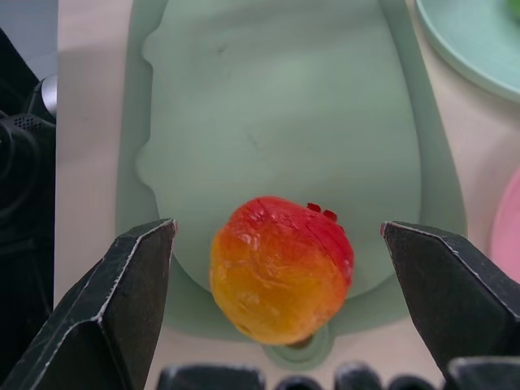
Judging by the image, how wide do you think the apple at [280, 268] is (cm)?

About 6.2 centimetres across.

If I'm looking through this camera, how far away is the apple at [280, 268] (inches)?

About 5.1 inches from the camera.

